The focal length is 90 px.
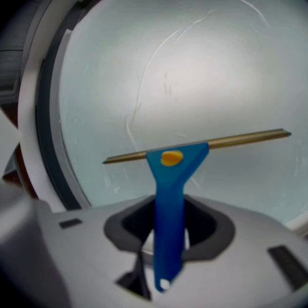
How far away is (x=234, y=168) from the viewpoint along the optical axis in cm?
10.7

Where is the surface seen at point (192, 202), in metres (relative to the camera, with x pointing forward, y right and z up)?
(0.075, 0.035, -0.046)

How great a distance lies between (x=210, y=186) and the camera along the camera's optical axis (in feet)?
0.434

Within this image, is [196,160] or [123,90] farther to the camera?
[123,90]

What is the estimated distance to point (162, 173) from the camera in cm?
10.3

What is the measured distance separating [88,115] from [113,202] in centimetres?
27.9

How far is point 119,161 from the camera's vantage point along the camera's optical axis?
203 mm

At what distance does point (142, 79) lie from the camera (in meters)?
0.127

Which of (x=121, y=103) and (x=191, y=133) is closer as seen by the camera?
(x=191, y=133)

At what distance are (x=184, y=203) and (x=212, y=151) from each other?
0.084 meters

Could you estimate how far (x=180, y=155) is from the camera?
0.104 metres

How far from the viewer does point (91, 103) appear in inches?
7.67

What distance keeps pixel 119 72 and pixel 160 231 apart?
9.97 inches

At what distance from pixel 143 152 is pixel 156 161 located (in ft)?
0.181

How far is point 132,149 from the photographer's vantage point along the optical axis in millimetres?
176

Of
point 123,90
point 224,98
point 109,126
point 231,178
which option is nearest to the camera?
point 224,98

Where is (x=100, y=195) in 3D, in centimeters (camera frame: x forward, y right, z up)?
(32.1, -21.1, -15.9)
